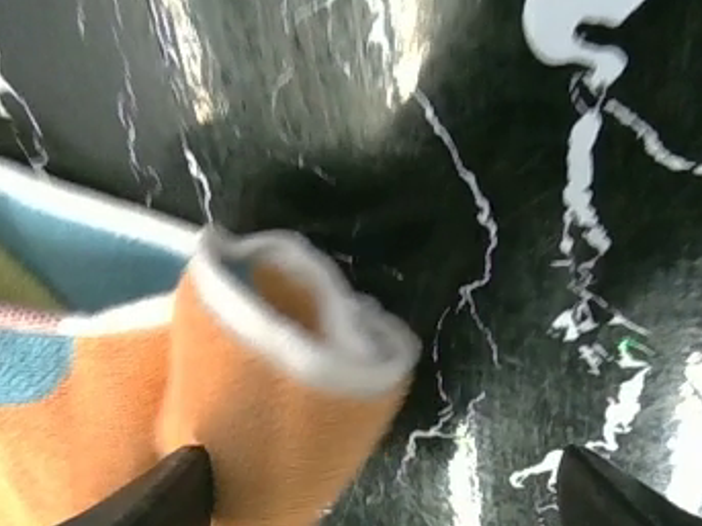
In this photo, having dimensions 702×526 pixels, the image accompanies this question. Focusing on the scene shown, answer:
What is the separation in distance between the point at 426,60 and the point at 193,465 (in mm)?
78

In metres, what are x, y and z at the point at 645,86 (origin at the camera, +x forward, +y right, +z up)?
(0.123, 0.045, 0.027)

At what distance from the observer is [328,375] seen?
13.0cm

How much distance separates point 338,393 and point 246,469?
0.083 feet

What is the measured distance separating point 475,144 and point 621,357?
5.1 cm

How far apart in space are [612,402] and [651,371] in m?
0.012

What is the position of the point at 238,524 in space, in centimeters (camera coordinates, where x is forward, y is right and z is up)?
(14.8, -2.1, -5.0)

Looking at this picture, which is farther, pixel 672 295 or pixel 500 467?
pixel 500 467

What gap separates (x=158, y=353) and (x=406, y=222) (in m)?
0.055

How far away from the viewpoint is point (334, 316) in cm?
13.9

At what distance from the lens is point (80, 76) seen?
6.42 inches

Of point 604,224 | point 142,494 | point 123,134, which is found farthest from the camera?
point 123,134

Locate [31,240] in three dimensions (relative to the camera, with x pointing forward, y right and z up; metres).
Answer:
(0.183, -0.071, 0.005)

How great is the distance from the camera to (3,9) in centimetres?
16.1

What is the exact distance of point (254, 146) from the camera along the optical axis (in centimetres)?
15.7

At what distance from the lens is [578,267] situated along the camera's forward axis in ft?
0.476

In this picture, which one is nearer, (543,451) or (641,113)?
(641,113)

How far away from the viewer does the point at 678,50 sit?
118 mm

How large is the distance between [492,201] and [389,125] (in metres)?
0.022

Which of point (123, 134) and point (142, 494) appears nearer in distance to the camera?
point (142, 494)

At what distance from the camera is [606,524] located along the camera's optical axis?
11.2 cm

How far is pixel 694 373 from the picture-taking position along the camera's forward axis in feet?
0.486

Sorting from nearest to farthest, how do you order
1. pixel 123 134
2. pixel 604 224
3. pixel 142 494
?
pixel 142 494 < pixel 604 224 < pixel 123 134
